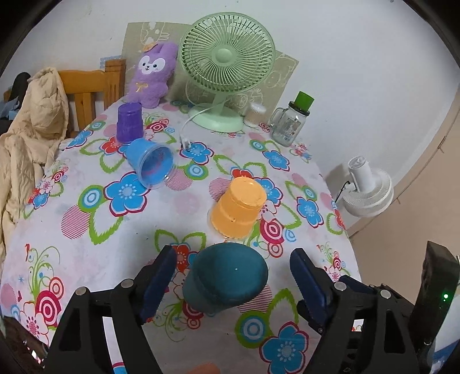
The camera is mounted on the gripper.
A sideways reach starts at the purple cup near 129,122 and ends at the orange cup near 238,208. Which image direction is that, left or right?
right

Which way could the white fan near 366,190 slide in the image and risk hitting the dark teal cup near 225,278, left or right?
left

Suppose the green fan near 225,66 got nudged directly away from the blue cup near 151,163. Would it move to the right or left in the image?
right

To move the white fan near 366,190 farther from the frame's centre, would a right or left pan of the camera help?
left

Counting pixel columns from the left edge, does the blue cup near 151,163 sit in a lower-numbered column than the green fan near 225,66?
yes

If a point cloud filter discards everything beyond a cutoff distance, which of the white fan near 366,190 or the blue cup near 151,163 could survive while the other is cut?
the blue cup

